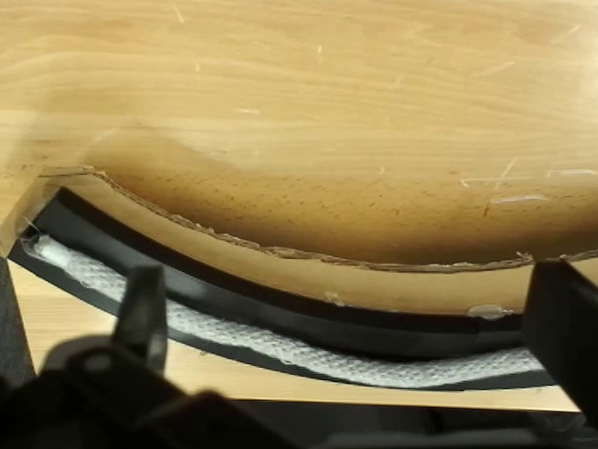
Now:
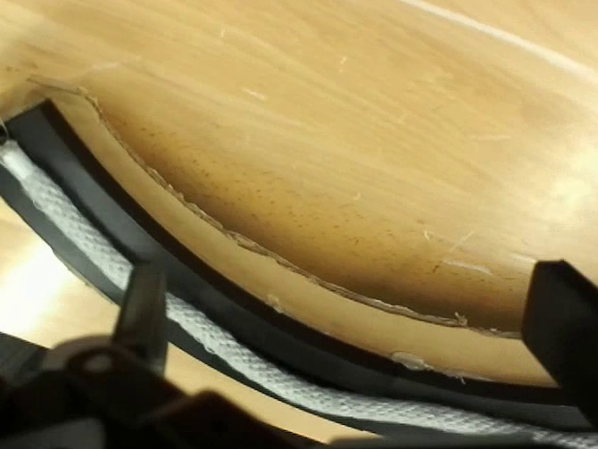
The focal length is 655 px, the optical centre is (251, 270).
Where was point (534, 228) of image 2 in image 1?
[574, 139]
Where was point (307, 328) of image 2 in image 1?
[376, 312]
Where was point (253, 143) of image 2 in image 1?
[262, 156]
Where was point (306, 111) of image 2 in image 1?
[301, 109]
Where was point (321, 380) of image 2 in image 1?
[405, 357]
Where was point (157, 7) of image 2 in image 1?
[129, 66]
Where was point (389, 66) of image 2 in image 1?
[365, 38]
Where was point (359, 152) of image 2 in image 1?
[367, 129]
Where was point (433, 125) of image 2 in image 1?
[431, 78]
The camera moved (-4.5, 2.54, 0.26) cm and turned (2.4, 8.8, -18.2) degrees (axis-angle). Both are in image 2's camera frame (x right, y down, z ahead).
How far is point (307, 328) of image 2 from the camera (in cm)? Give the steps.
Match in image 1: (376, 312)
Lens distortion: small
Corrected for the turn = (376, 312) rotated by (-2.4, -8.8, 18.2) degrees = (253, 359)
Shift in x = 253 - 307 = -54 px
Pixels from centre = 253 - 251 = 2 px
Depth = (focal length * move right - pixels from centre * move ahead) / shift = (655 * (-4.5) - 2 * 0.26) / (-54) = (-2947.5 - 0.52) / (-54) = -2948.02 / (-54) = 54.6 cm
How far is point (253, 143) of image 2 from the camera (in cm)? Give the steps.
Match in image 1: (262, 156)
Lens distortion: small
Corrected for the turn = (262, 156) rotated by (-2.4, -8.8, 18.2) degrees = (194, 176)
Shift in x = 194 - 253 = -59 px
Pixels from centre = 194 - 251 = -57 px
Depth = (focal length * move right - pixels from centre * move ahead) / shift = (655 * (-4.5) - (-57) * 0.26) / (-59) = (-2947.5 - (-14.82)) / (-59) = -2932.68 / (-59) = 49.7 cm
